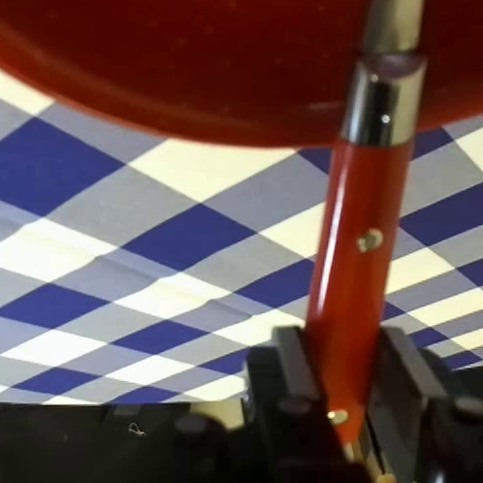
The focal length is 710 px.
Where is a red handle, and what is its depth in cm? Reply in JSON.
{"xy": [367, 168], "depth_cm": 13.0}
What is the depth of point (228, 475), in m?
0.114
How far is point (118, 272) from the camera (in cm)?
32.7
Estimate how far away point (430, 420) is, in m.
0.126
